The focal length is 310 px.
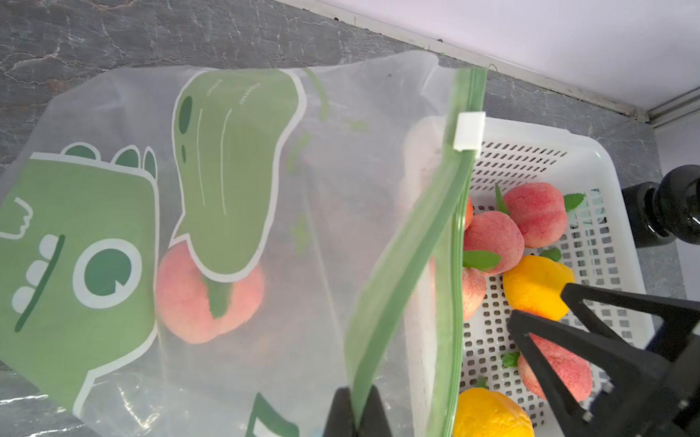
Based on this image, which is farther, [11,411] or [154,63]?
[154,63]

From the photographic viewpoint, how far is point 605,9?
1.377ft

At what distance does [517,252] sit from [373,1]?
1.132ft

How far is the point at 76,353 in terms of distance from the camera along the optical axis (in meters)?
0.243

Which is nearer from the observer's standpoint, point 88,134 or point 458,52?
point 88,134

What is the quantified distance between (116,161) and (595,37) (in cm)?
63.0

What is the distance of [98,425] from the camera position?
0.779 feet

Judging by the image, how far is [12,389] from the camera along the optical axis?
8.82 inches

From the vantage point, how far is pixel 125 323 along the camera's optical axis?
0.253m

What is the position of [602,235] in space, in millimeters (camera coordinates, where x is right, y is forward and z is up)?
(274, 338, -18)

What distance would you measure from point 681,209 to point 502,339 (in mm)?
295

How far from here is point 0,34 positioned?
0.274 m

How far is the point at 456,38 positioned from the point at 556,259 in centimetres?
32.1

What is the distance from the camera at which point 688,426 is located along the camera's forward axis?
0.141 metres

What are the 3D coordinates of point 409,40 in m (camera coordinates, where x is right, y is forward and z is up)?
(0.081, 0.432, 0.228)

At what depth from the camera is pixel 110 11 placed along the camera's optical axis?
12.17 inches

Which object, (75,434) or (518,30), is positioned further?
(518,30)
